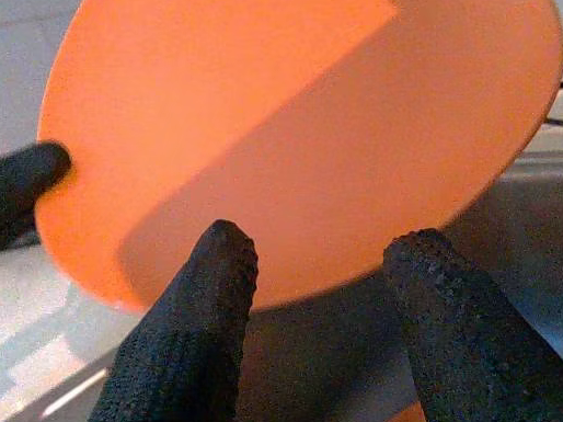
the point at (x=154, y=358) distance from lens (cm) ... 6.3
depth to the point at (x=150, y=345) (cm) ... 6.6
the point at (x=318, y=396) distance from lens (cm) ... 34.5
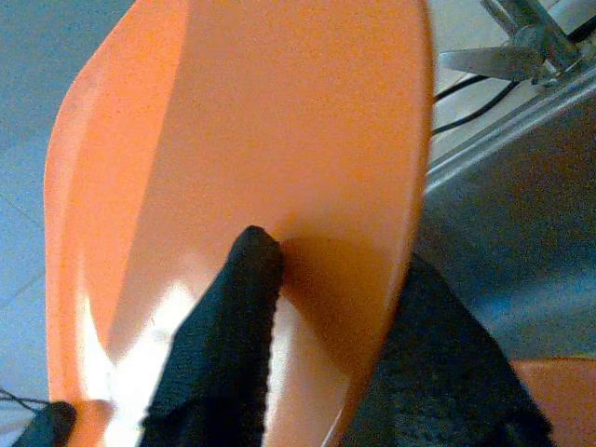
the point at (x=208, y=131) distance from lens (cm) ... 13.7
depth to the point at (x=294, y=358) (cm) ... 9.3
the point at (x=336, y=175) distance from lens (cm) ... 9.4
